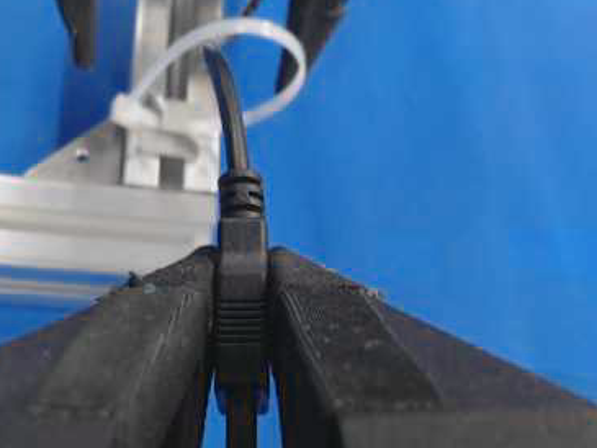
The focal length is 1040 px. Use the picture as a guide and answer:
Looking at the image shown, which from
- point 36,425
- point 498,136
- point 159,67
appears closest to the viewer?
point 36,425

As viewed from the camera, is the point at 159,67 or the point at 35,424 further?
the point at 159,67

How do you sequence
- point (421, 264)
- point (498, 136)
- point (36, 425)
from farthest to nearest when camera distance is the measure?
point (498, 136)
point (421, 264)
point (36, 425)

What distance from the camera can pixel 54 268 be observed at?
0.949 feet

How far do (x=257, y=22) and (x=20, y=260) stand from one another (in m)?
0.095

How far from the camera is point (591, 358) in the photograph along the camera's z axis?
34.4cm

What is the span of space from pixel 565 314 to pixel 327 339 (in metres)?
0.262

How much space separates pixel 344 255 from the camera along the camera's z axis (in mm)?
342

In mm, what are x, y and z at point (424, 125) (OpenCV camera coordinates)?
(45, -35, 376)

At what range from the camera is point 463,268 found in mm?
350

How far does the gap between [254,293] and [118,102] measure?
0.544 ft

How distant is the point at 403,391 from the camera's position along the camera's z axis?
0.271 feet

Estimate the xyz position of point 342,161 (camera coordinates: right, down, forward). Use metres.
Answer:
(0.015, -0.022, 0.360)

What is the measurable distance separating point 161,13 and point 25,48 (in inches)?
1.97

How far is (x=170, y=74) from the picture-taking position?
0.320 m

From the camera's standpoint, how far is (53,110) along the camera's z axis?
0.342 metres

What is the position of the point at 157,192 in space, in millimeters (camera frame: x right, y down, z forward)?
(-42, -9, 306)

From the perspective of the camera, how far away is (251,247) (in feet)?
0.507

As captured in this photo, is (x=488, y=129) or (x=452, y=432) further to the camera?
(x=488, y=129)

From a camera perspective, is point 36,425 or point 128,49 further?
point 128,49

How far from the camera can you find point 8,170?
327 millimetres

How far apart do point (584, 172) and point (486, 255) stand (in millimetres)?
57

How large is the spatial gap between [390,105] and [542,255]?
0.075 metres
